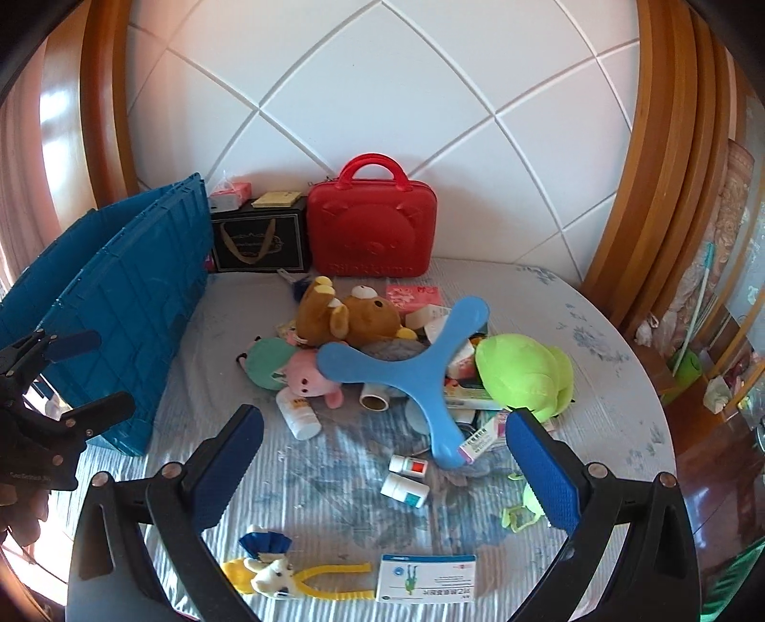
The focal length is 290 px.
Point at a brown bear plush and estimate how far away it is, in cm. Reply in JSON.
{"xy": [365, 318], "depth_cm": 45.1}
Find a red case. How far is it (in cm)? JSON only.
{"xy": [367, 227], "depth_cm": 61.7}
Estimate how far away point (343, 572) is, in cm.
27.2
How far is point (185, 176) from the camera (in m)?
0.644
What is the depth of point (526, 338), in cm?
37.7
